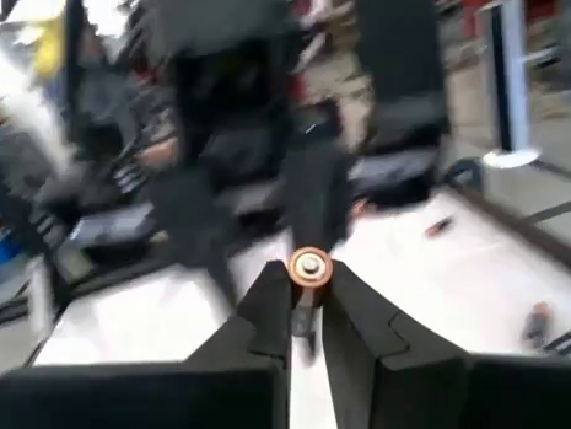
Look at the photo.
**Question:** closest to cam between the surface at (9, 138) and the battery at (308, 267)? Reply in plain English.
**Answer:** Of the surface at (9, 138) and the battery at (308, 267), the camera is closer to the battery at (308, 267).

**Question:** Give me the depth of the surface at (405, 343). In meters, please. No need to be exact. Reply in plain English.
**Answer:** From where the picture was taken, the surface at (405, 343) is about 0.06 meters away.

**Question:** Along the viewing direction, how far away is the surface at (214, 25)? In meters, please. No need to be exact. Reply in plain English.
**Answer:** Relative to the camera, the surface at (214, 25) sits at a depth of 0.15 meters.

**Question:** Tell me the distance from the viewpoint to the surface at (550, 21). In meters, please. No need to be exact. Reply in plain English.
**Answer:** Seen from the camera, the surface at (550, 21) lies at a depth of 3.49 meters.

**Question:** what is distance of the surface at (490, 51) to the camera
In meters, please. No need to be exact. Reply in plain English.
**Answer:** The camera sees the surface at (490, 51) at a depth of 2.30 meters.

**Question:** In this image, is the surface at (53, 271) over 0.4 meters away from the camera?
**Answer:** yes

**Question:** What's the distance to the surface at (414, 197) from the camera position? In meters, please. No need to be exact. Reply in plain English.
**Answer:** The surface at (414, 197) is at a depth of 0.21 meters.

